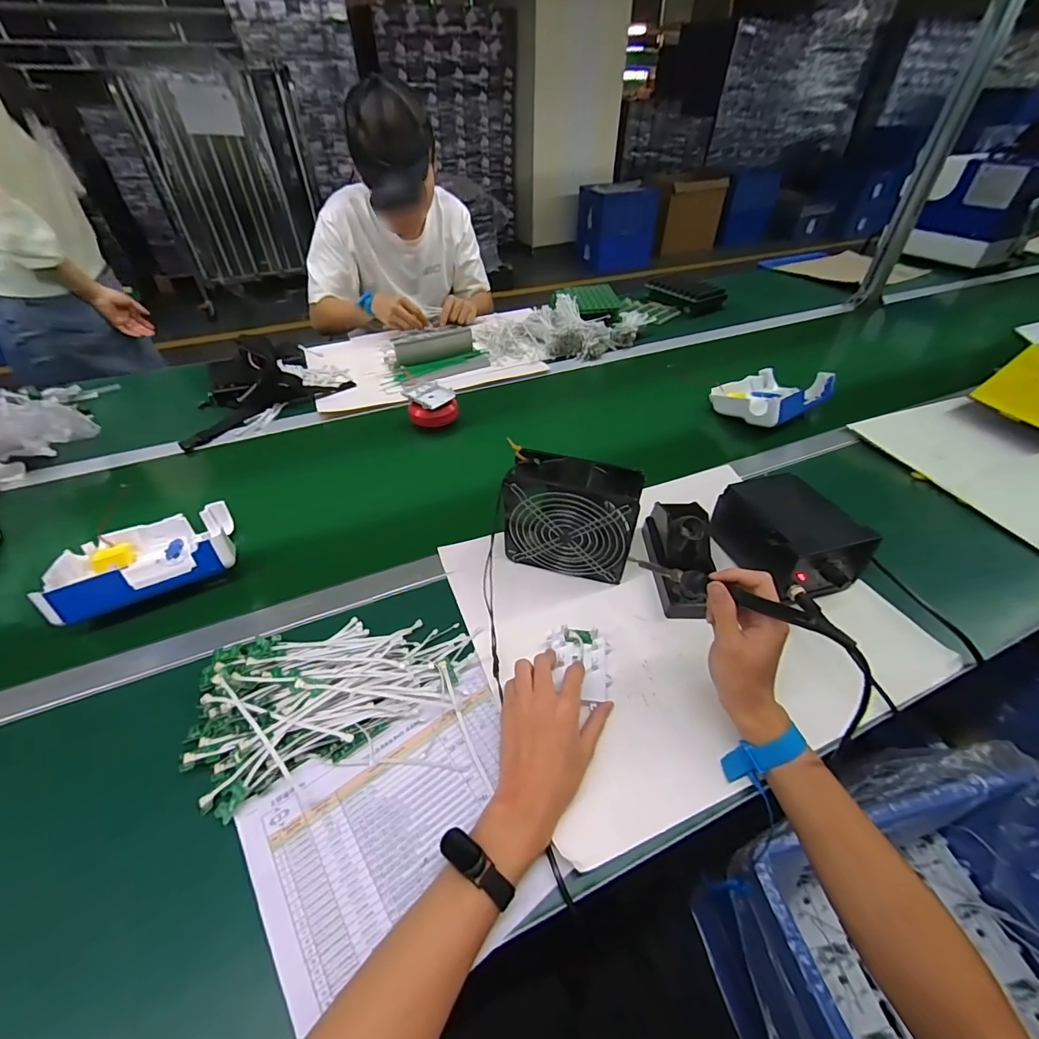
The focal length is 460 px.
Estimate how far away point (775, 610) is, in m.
0.415
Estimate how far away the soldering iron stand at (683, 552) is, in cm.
58.6
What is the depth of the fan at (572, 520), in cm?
56.1
